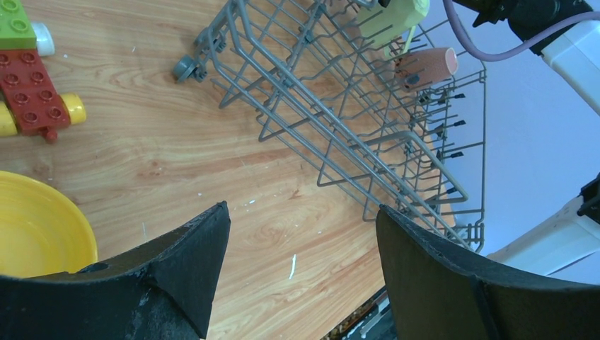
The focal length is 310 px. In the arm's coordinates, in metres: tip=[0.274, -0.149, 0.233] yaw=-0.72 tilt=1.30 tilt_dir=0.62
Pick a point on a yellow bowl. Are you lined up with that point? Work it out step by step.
Yellow bowl: at (49, 246)
Spot straight below the gripper: (161, 242)
Gap right in the picture ≈ -0.091 m
Gap up in the picture ≈ -0.015 m
Picture right, in the arm's axes = (cos(yaw), sin(yaw)) = (cos(-0.72), sin(-0.72)) = (0.752, -0.659)
Picture up, in the arm's axes = (-sin(yaw), cos(yaw)) = (0.659, 0.752)
Move = gap right × picture right + gap up × picture up = -0.091 × (0.752, -0.659) + (-0.015) × (0.659, 0.752) = (-0.078, 0.049) m
Target = tip + move = (0.274, -0.149) + (-0.078, 0.049) = (0.196, -0.100) m
Length of the move = √((-0.078)² + 0.049²) = 0.092 m
Lined up (within 0.02 m)? 0.092 ≥ 0.02, so no
